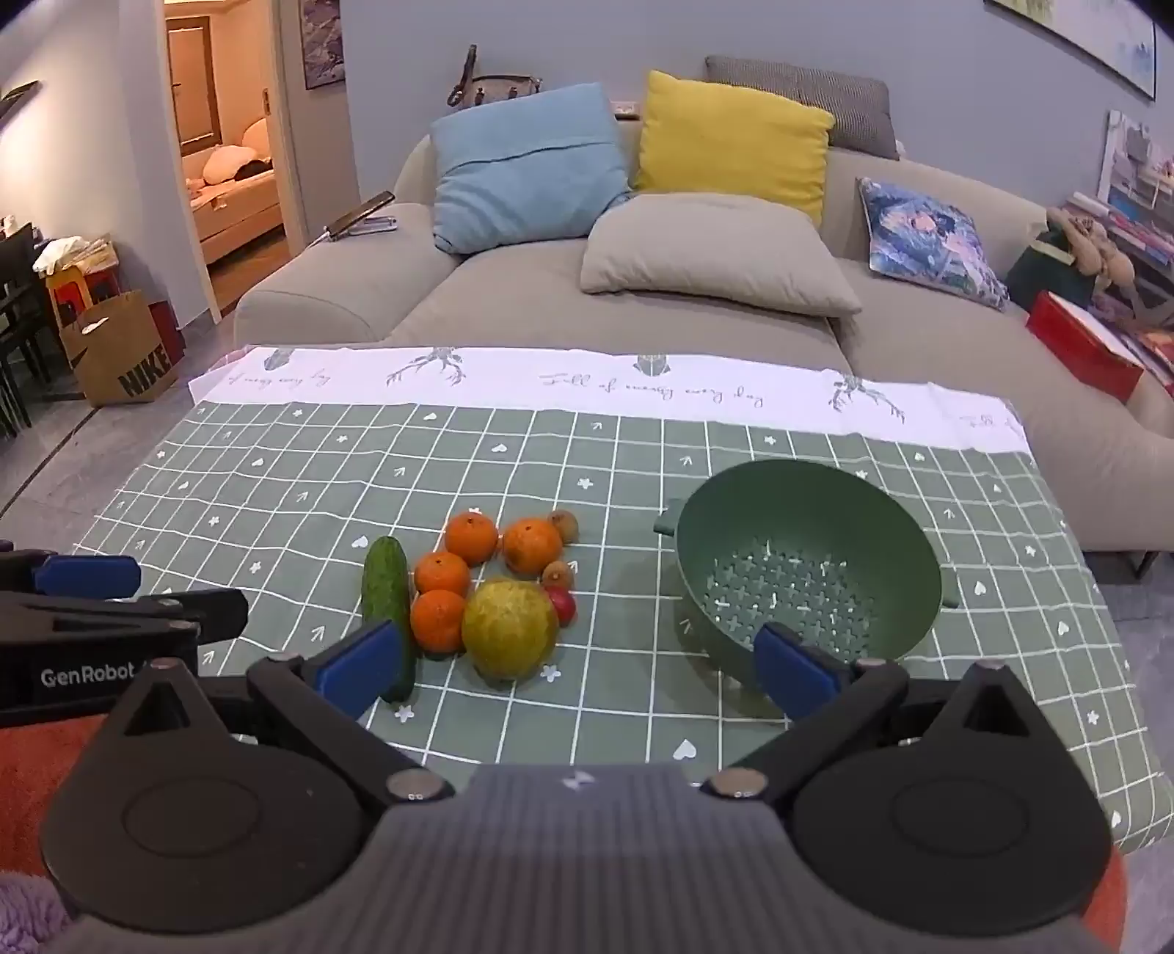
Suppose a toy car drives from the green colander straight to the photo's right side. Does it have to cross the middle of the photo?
No

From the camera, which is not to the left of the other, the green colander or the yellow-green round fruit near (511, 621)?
The green colander

